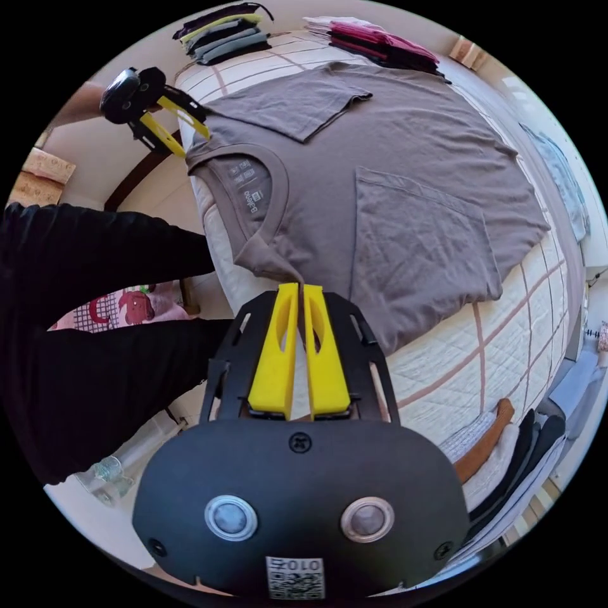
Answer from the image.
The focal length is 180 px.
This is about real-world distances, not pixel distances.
I'm wondering how far the spot at (183, 386) is from the spot at (277, 277).
Answer:
Around 0.277 metres
How far back from the lens is the spot at (427, 211)?
Answer:
Around 0.172 metres
For my depth test, please say which of the spot at (248, 340) and the spot at (410, 355) is the farther object.
Answer:
The spot at (410, 355)
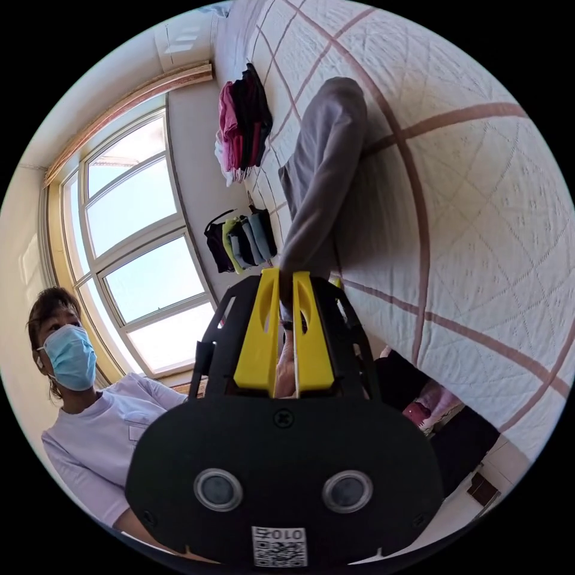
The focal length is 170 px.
I'm wondering how far the spot at (262, 202) is from the spot at (403, 175).
Answer:
Around 0.743 metres
How far back from the lens is the spot at (259, 224)?
Answer:
Around 0.768 metres
For my depth test, please say which of the spot at (160, 369) and the spot at (403, 175) is the farther object.
Answer:
The spot at (160, 369)
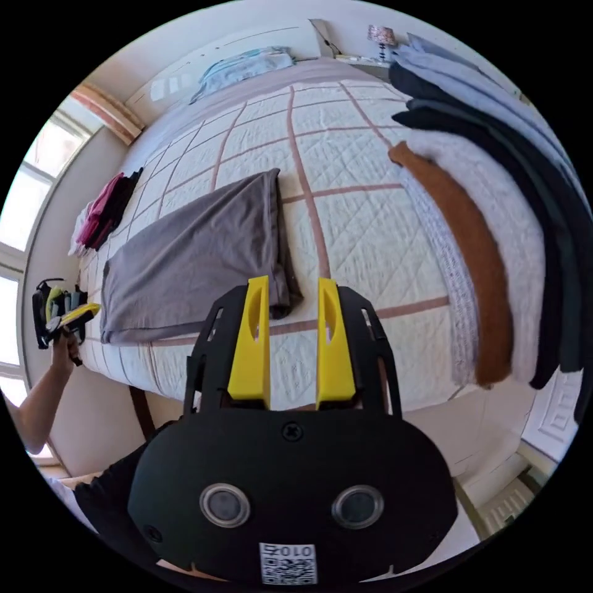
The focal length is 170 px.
I'm wondering how far the spot at (357, 390) is from the spot at (283, 149).
Answer:
Around 0.388 metres
How far back from the lens is the spot at (283, 149)?
Answer:
Around 0.257 metres
For my depth test, please say which of the spot at (357, 390) and the spot at (445, 292) is the farther object.
Answer:
The spot at (445, 292)
